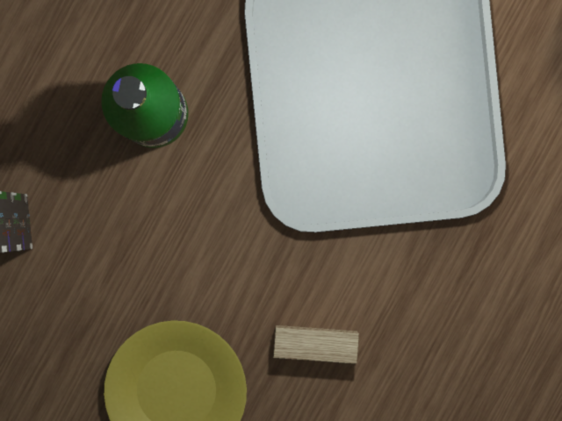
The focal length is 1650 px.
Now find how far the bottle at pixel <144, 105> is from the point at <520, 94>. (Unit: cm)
47 centimetres
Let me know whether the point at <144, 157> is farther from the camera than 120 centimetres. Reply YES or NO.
YES
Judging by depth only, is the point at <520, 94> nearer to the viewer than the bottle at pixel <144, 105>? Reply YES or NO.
NO
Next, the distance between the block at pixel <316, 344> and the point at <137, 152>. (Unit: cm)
29 centimetres
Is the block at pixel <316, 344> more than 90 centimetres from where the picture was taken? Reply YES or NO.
YES
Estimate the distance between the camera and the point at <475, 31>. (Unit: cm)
181 centimetres
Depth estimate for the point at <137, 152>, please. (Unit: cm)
182 centimetres
